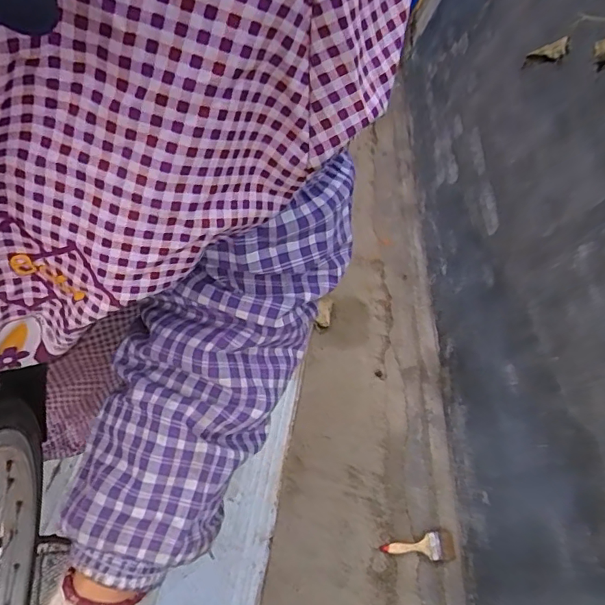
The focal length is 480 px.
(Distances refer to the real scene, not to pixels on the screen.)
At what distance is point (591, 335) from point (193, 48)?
109.0 cm

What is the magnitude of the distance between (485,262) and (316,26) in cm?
131.2

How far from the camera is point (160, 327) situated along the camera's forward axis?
0.319m

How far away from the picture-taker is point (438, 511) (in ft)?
4.214

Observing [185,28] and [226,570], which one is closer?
[185,28]

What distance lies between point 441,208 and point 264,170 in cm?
160.3

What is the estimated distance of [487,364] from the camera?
51.31 inches

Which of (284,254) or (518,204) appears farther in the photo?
(518,204)

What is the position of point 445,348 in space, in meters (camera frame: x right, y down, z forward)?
(0.450, 0.144, 1.501)

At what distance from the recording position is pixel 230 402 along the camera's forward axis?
31.4 cm

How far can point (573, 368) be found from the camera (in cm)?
104.7

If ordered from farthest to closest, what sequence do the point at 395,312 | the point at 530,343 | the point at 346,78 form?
the point at 395,312 > the point at 530,343 > the point at 346,78

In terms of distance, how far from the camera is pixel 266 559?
1138 millimetres

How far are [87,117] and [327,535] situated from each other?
48.65 inches

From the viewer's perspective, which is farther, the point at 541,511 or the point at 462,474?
the point at 462,474

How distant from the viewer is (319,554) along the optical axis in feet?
3.869

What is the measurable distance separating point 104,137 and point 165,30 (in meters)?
0.046

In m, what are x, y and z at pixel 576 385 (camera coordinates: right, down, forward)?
(0.594, 0.179, 1.032)

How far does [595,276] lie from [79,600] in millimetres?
1102

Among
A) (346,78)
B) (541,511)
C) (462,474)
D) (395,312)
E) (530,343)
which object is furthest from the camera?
(395,312)

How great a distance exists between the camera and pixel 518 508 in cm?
109.1

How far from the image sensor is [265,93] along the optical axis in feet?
0.634

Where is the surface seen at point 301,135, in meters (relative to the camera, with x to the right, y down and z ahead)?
(0.000, -0.073, 0.208)
